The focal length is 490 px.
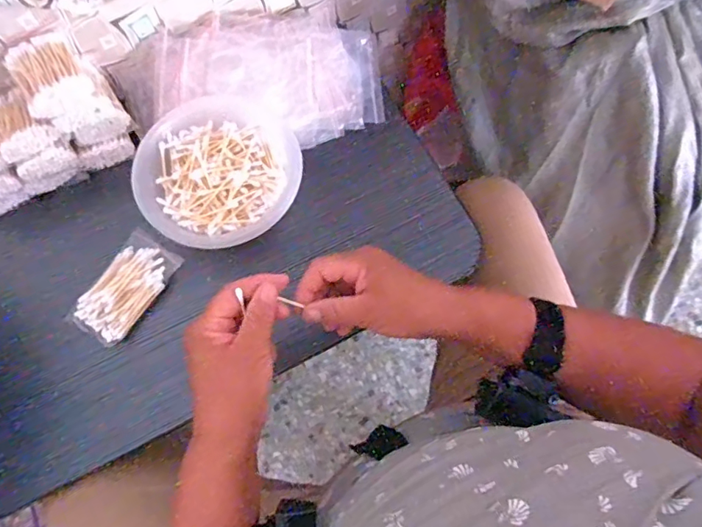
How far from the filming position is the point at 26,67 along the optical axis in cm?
47.0

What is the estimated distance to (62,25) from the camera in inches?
19.21

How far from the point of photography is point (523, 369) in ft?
1.280

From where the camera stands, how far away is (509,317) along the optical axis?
0.388 metres

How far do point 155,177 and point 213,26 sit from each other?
0.188 metres

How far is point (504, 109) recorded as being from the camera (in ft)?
2.175

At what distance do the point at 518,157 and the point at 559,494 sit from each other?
51.8cm

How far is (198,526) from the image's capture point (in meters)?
0.331

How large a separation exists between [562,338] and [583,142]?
0.329 metres

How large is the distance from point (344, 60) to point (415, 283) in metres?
0.313

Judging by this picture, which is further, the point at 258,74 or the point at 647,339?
the point at 258,74

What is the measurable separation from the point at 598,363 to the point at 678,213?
362 millimetres

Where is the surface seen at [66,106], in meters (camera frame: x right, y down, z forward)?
(-0.277, -0.153, 0.478)

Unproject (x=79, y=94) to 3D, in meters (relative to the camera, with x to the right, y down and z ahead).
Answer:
(-0.266, -0.165, 0.480)

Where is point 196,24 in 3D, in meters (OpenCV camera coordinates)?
(-0.177, -0.272, 0.561)

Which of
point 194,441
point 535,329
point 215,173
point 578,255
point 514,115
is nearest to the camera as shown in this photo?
point 194,441

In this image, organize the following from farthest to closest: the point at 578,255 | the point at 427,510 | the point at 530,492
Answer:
the point at 578,255, the point at 427,510, the point at 530,492

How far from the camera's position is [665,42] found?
21.23 inches

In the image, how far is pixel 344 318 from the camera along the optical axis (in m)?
0.402

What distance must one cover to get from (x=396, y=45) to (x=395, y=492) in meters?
0.689

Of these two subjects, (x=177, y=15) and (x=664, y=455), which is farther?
(x=177, y=15)

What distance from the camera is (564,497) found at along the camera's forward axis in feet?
0.845
